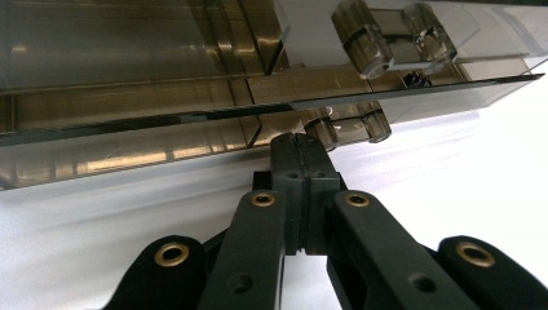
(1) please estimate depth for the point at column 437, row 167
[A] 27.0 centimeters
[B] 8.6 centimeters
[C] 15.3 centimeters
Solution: C
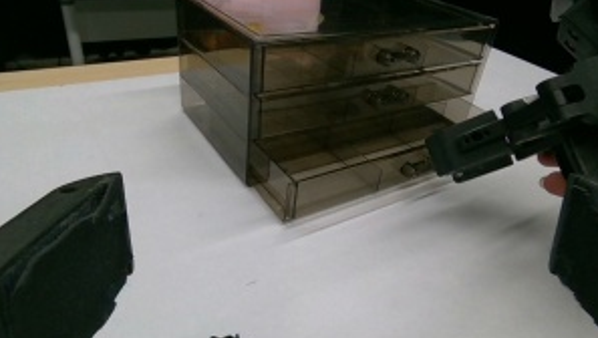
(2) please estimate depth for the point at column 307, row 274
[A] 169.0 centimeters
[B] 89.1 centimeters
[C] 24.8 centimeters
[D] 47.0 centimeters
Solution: C
